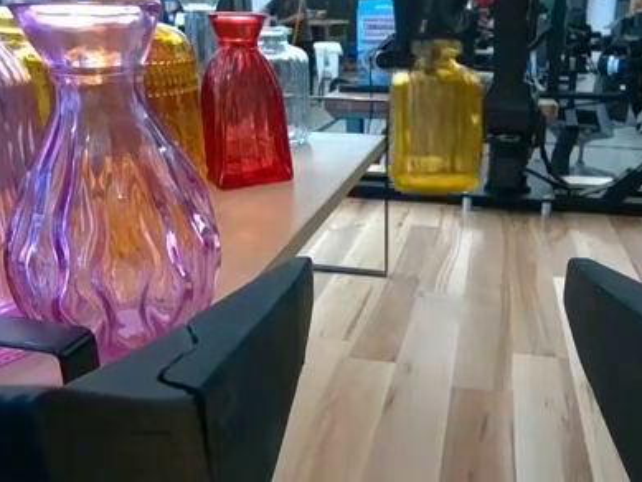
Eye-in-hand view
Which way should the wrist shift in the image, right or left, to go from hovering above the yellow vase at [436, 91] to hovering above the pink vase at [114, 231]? left
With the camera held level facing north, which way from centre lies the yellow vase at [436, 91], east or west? east
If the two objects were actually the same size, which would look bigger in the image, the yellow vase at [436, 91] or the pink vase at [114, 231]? the pink vase
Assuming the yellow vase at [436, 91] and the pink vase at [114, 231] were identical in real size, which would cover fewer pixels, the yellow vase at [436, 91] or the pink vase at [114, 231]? the yellow vase
